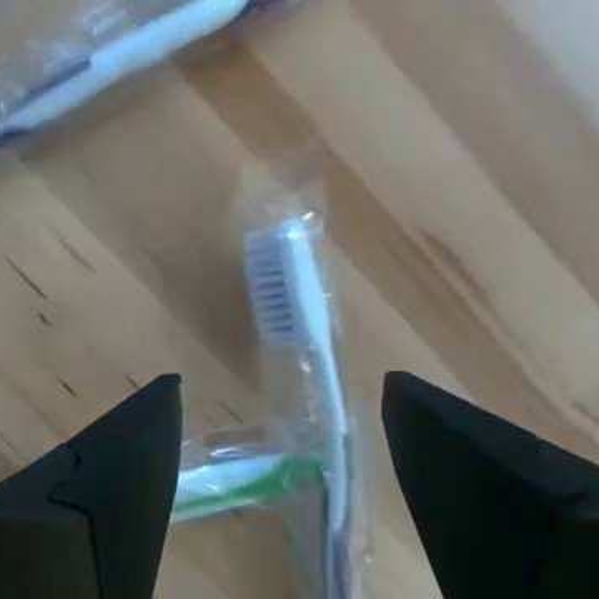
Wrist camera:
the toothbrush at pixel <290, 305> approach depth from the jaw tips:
32 mm
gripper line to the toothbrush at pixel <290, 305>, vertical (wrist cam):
6 mm up
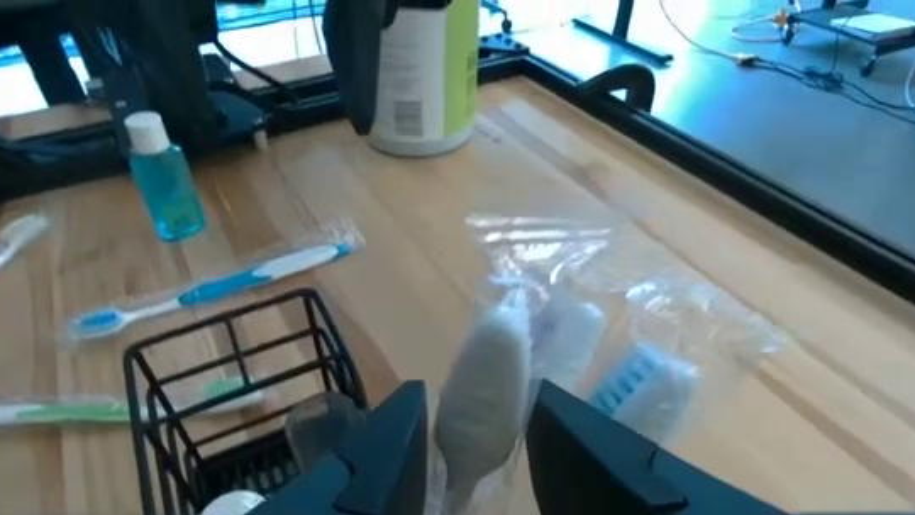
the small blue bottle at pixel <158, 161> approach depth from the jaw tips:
287 mm
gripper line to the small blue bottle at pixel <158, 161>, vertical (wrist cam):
16 mm up
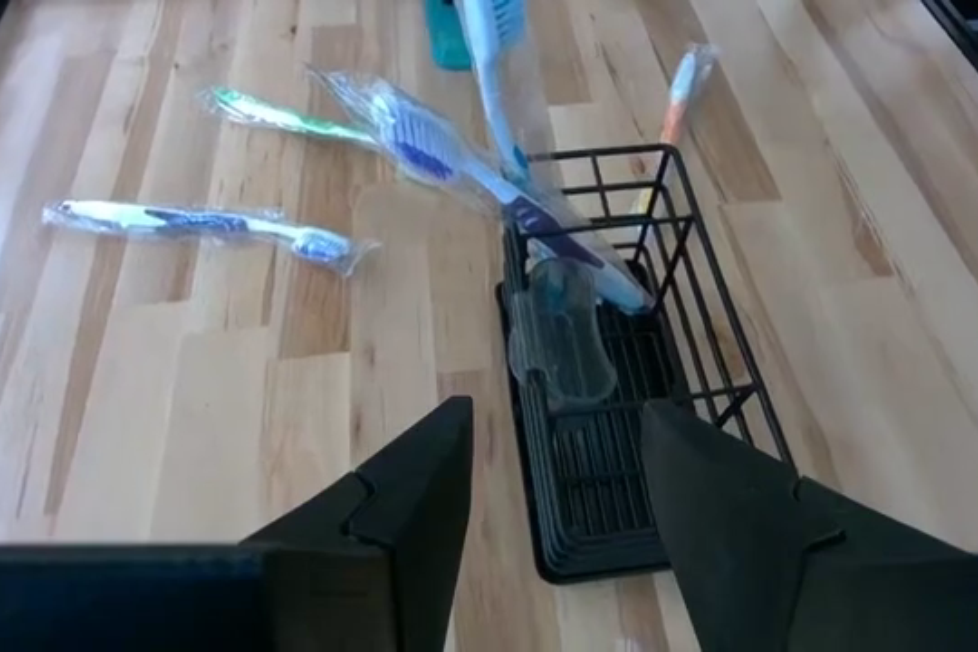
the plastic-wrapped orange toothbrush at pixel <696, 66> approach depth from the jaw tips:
362 mm
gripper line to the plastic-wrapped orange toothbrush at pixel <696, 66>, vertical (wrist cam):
91 mm up
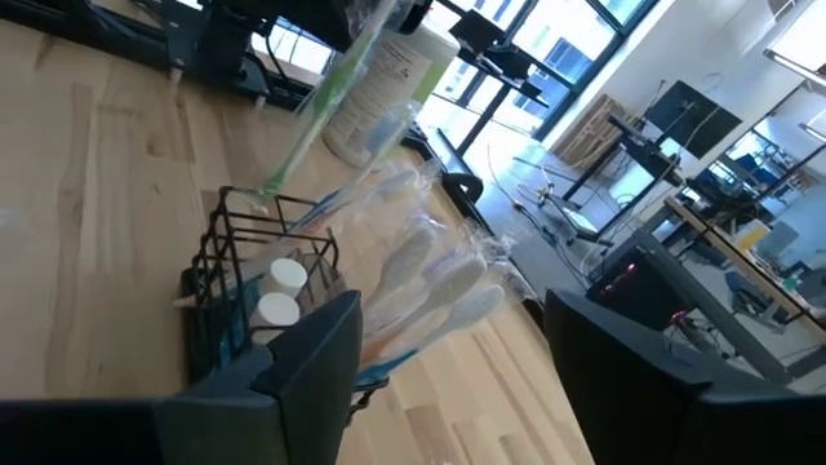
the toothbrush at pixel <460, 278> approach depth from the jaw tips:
82 mm
